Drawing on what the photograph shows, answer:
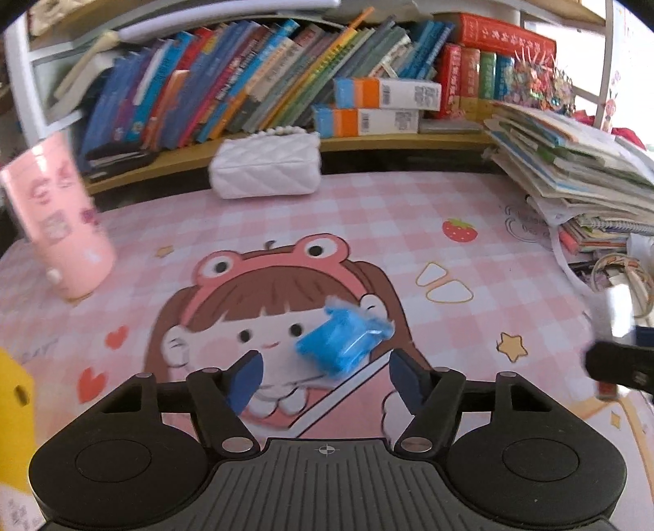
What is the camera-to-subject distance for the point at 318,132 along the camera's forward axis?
1.217 ft

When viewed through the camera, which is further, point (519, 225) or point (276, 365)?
point (519, 225)

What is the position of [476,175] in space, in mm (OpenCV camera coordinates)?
(209, -151, 378)

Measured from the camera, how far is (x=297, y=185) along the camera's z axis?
0.319m

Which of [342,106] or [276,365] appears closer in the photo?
[276,365]

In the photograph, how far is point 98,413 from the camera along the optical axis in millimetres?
61

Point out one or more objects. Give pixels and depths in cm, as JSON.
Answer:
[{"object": "pink mat", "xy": [409, 213], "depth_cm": 30.9}, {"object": "blue packet", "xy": [341, 341], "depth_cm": 17.5}]

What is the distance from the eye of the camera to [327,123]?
36.5cm

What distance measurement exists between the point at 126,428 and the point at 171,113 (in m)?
0.467

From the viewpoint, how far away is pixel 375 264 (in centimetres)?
25.4

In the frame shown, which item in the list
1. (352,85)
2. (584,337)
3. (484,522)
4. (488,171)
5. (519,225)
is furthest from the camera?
(488,171)

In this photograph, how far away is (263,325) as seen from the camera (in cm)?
21.4

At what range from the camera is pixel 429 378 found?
0.338ft

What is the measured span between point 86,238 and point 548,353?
412 mm

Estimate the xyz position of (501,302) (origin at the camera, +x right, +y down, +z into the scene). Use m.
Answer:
(0.139, 0.016, 0.217)

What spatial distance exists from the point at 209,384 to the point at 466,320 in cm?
18.3

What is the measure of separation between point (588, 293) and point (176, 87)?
567 mm

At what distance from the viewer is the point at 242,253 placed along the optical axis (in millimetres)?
274
